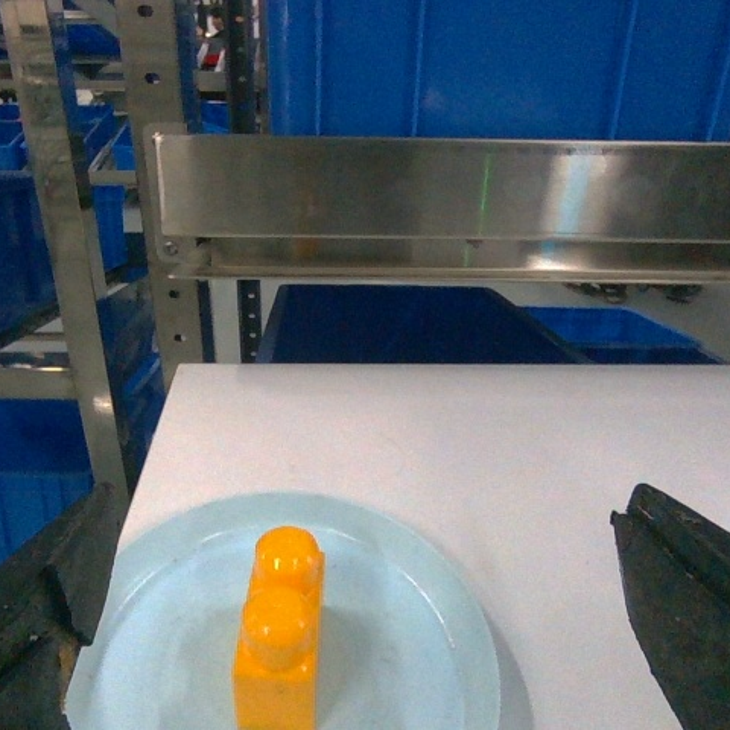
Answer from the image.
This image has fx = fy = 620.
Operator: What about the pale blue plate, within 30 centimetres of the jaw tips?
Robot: Yes
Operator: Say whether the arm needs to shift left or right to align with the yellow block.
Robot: Left
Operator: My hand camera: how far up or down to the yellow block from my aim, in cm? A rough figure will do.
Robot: 12 centimetres down
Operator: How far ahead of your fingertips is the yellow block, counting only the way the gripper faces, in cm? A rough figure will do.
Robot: 7 centimetres
